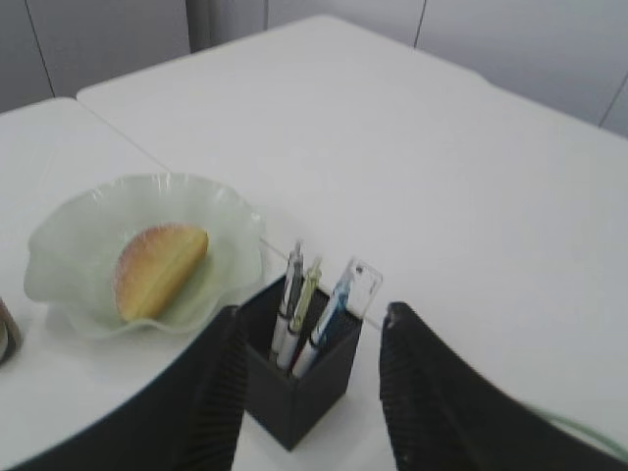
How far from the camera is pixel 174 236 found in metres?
0.46

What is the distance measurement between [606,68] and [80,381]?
89.3 centimetres

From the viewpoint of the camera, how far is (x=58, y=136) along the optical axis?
682 mm

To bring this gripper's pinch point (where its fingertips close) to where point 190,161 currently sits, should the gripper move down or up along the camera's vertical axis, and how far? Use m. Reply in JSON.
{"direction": "up", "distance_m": 0.100}

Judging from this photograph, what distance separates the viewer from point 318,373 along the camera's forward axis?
325mm

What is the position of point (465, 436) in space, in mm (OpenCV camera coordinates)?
(21, 30, 67)

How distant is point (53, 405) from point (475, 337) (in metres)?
0.37

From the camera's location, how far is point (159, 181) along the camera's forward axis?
0.54m

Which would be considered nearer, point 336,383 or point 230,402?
point 230,402

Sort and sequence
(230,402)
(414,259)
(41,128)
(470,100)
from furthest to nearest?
(470,100), (41,128), (414,259), (230,402)

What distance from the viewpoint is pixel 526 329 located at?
476 millimetres

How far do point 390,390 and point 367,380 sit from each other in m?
0.33

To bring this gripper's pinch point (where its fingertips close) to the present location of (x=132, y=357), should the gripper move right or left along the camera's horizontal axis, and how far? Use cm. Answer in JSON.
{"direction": "left", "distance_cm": 16.0}

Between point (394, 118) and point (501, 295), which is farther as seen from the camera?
point (394, 118)

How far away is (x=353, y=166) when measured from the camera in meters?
0.67

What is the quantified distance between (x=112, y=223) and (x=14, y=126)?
31.0 centimetres

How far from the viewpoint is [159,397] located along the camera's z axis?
0.08 m

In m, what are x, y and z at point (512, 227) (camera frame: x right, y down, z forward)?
(0.241, 0.013, 0.592)

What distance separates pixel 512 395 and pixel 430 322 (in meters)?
0.10

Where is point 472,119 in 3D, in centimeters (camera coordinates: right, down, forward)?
(25.6, -15.9, 79.0)

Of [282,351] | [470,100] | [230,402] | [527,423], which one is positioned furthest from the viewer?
[470,100]

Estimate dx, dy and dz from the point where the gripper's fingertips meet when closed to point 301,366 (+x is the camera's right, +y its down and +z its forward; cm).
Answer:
(-0.9, 8.8, 24.4)

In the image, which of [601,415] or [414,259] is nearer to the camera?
[601,415]

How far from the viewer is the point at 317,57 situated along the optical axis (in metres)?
0.94

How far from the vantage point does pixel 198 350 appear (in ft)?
0.31

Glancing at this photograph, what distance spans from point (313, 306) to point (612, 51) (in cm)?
74.3

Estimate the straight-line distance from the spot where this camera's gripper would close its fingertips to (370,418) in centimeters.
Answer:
31.5
